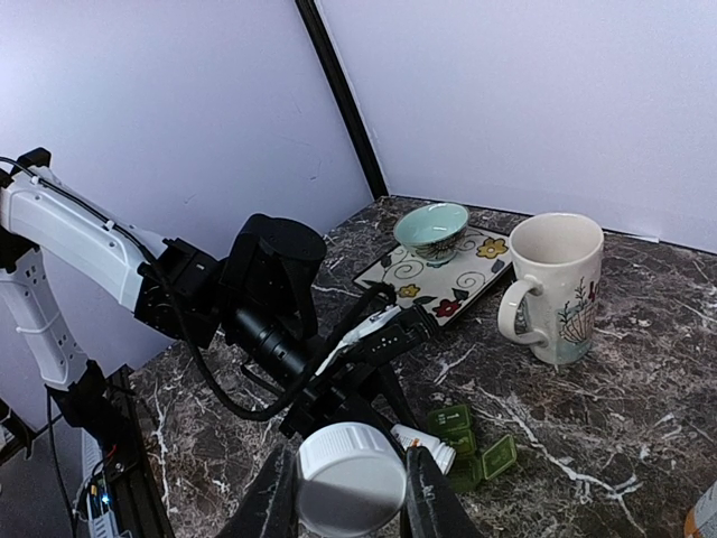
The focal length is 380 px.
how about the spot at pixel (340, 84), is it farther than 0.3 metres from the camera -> Yes.
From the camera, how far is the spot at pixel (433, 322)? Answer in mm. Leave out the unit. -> 262
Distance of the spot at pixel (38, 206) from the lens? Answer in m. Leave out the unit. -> 0.266
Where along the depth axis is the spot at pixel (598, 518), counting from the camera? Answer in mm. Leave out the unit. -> 217
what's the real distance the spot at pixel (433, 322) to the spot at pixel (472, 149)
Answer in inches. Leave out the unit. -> 20.3
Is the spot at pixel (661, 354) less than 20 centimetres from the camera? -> No.
